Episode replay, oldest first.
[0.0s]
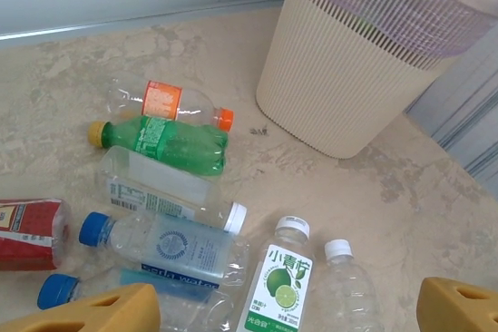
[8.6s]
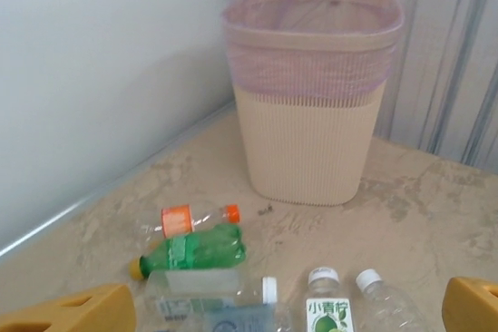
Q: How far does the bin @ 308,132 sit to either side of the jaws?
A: Taken left-right from the claw, the bin @ 308,132 is located 34 millimeters to the right.
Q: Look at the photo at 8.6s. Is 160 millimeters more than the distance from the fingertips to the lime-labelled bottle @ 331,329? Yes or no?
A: no
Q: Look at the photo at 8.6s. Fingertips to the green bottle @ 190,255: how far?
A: The separation between the fingertips and the green bottle @ 190,255 measures 409 millimeters.
